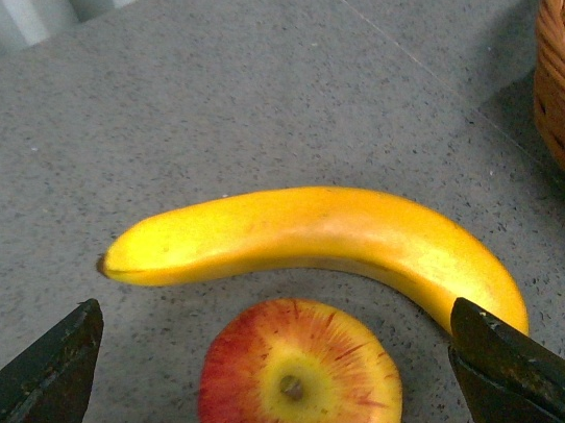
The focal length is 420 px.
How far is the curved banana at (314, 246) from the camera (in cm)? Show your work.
Actual size ≈ 15.9 cm
Edge pixels: (143, 220), (511, 277)
Apparent size = √((511 − 143)² + (277 − 220)²) = 372 px
Distance = focal length × actual size / apparent size = 420 × 15.9 / 372 = 18.0 cm
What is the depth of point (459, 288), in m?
0.165
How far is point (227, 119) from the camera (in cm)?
26.5
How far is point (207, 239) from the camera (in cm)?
18.7
